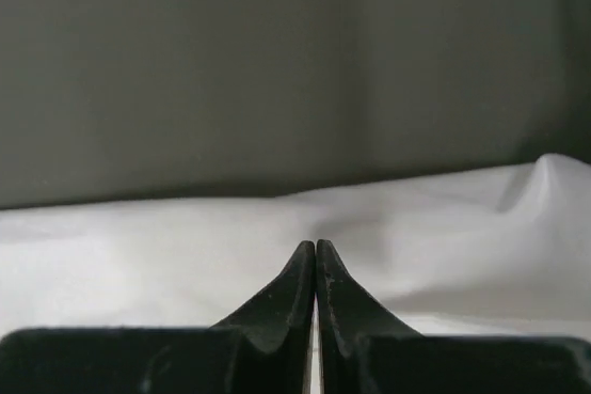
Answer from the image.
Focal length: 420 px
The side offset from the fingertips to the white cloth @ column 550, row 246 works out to 8.7 cm right.
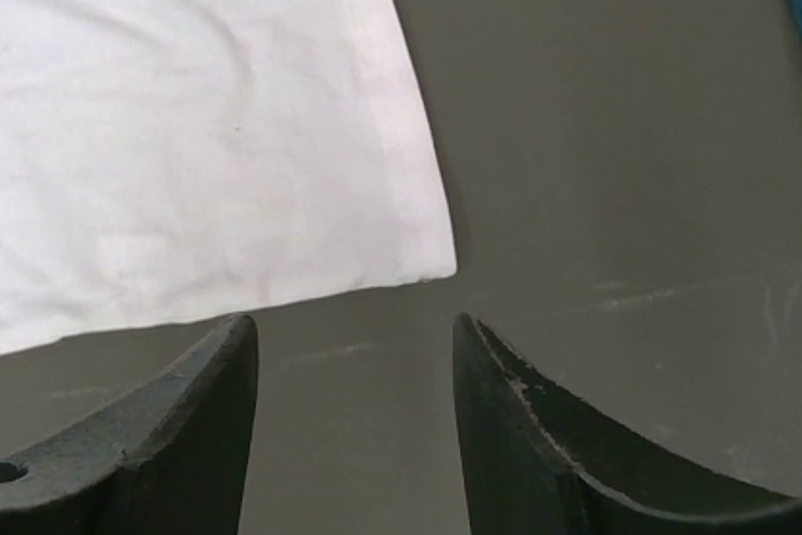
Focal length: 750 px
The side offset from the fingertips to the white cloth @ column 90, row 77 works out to 11.3 cm left.
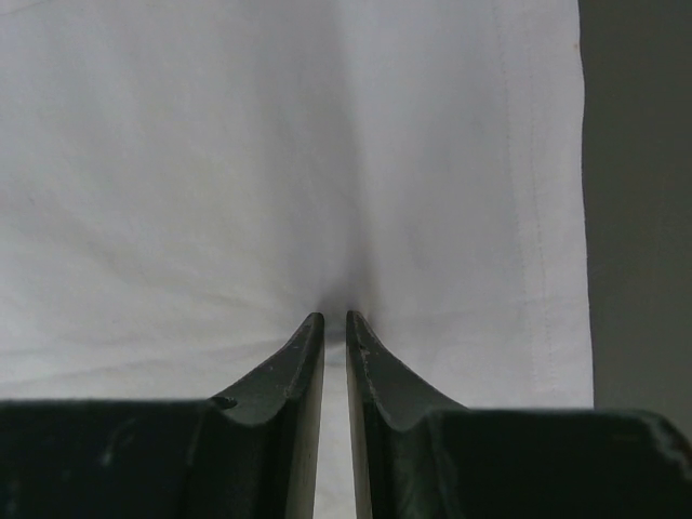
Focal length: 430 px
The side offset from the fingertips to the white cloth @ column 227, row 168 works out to 3.3 cm left.
